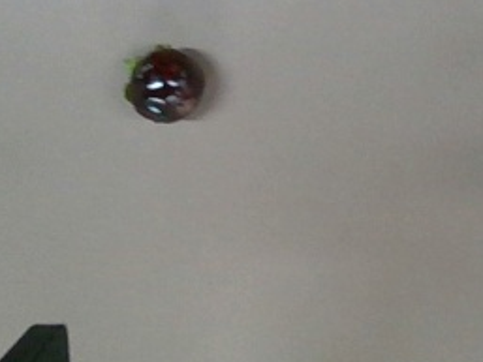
[request] Sharing only one half of the picture, right or left, which half would mostly show the dark round fruit near 166,83?
[reply] left
[request] To centre the dark round fruit near 166,83 in the shot, which way should the camera pan, left or right?
[reply] left
